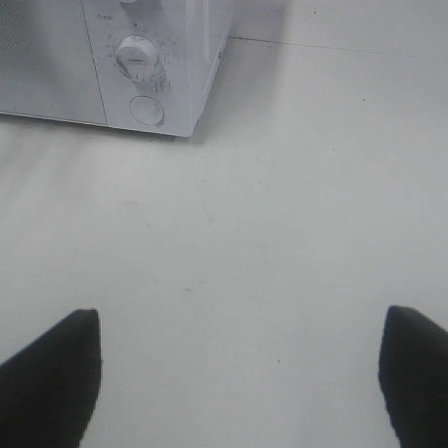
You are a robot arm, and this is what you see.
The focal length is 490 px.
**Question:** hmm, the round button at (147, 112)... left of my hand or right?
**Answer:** Left.

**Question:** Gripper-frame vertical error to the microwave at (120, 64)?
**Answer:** Up by 42 mm.

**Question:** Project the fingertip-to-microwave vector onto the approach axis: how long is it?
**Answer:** About 367 mm.

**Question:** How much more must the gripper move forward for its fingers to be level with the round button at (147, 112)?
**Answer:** About 409 mm.

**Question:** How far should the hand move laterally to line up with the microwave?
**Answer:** Left by 102 mm.

